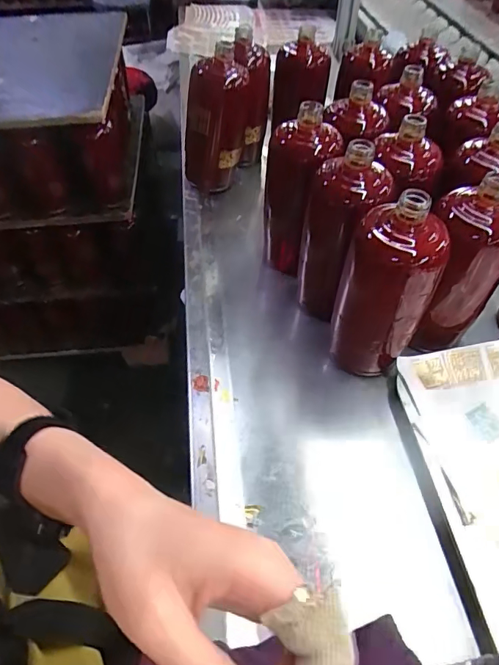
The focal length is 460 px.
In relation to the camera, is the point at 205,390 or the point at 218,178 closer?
the point at 205,390

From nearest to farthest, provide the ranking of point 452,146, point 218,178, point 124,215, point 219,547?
1. point 219,547
2. point 452,146
3. point 218,178
4. point 124,215

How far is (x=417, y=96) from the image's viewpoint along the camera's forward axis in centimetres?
57.5

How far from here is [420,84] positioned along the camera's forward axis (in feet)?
1.872

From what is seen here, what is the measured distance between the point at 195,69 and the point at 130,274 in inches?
24.26

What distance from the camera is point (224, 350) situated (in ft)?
1.657

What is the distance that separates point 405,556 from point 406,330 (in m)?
0.298

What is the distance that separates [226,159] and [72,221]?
453 millimetres

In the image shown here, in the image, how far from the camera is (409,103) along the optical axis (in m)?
0.568

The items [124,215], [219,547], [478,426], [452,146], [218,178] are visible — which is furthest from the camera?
[124,215]

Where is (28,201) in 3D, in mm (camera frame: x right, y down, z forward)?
(-439, -261, 909)

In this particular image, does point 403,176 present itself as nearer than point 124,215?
Yes

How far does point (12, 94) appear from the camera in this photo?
0.833m

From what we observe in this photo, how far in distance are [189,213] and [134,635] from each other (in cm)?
55.1

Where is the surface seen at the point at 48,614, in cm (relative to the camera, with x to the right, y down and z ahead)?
(-15.9, 22.3, 36.1)

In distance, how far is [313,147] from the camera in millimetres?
484

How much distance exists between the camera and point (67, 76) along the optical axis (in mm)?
1143

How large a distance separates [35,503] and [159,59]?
204.8 cm

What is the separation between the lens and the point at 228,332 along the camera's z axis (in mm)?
524

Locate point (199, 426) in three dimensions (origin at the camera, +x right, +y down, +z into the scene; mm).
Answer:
(-48, 90, 437)

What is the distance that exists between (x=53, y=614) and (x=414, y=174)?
1.711 feet

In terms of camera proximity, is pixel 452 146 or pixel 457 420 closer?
pixel 457 420

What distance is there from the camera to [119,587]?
0.197 m
